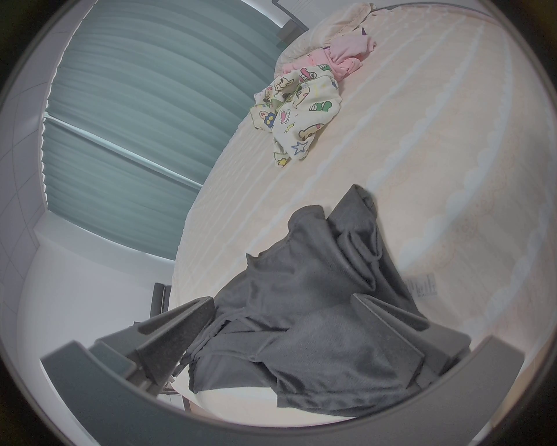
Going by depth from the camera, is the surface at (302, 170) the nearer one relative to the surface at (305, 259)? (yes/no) no
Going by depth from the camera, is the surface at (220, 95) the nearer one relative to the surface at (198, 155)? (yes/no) yes
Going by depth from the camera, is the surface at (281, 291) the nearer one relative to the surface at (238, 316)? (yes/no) yes
